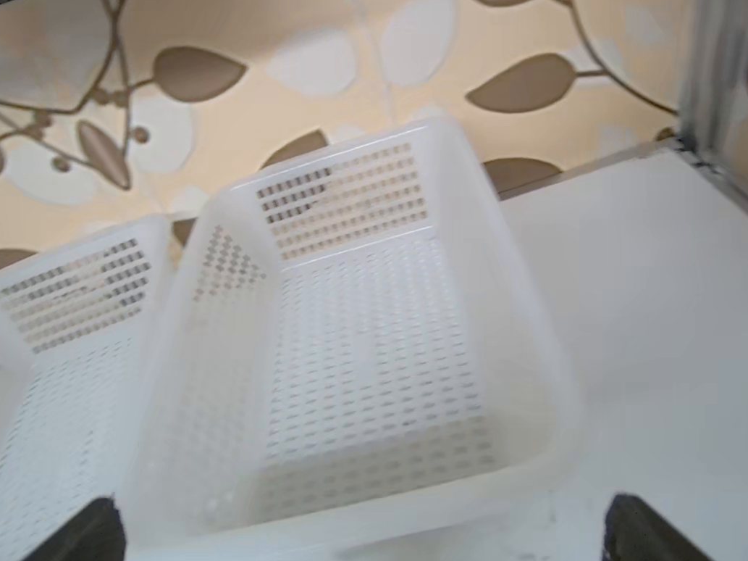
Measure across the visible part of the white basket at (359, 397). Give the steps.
Actual span ≈ 24.9 cm
Edges: (145, 402), (536, 295)
Span in the image = √((536 - 145)² + (402 - 295)²) = 405 px
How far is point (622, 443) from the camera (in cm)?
31.6
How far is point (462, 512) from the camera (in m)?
0.215
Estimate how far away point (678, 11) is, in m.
0.458
